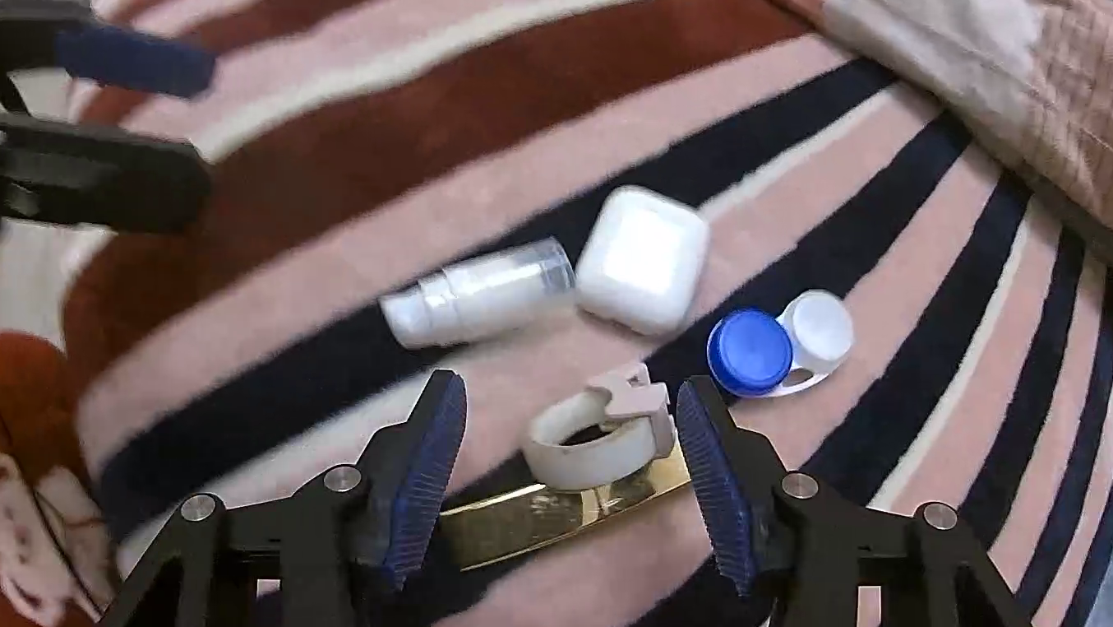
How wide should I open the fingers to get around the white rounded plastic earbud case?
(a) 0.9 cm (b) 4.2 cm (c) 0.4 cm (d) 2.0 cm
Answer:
b
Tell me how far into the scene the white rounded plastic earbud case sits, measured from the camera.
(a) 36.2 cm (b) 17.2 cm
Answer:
b
